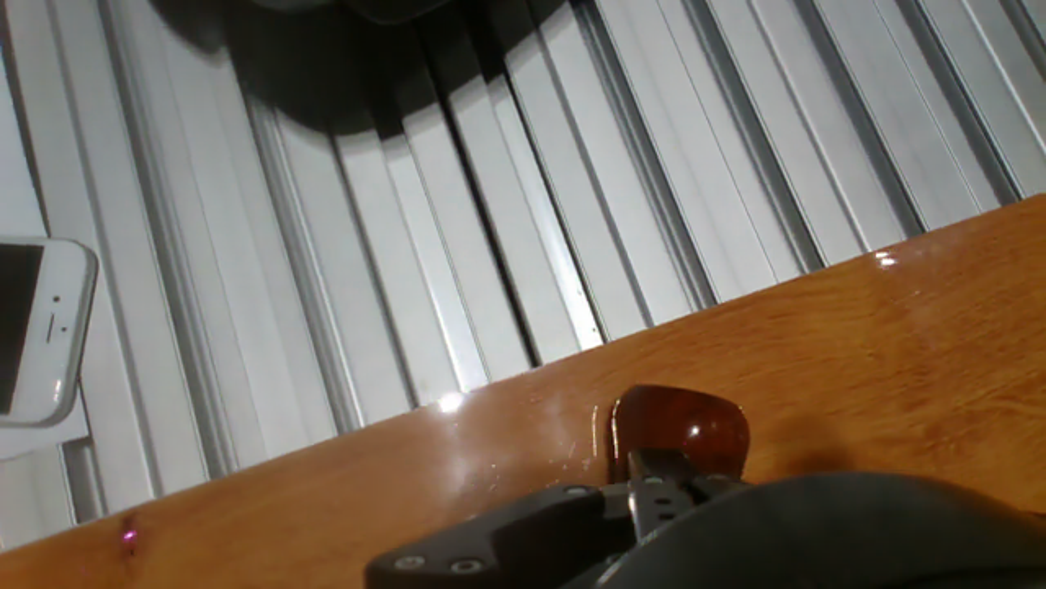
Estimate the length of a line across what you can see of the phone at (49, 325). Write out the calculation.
True size ≈ 6.6 cm
Edges: (49, 239), (49, 424)
Apparent size = 424 - 239 = 185 px
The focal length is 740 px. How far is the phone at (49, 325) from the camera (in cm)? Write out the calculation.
Depth = focal length * true size / apparent size = 740 * 6.6 / 185 = 26.4 cm
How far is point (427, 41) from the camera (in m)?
0.302
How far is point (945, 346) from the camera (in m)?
0.280
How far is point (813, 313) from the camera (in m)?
0.280
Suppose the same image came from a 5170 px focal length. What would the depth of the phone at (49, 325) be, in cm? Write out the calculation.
Depth = focal length * true size / apparent size = 5170 * 6.6 / 185 = 184.4 cm
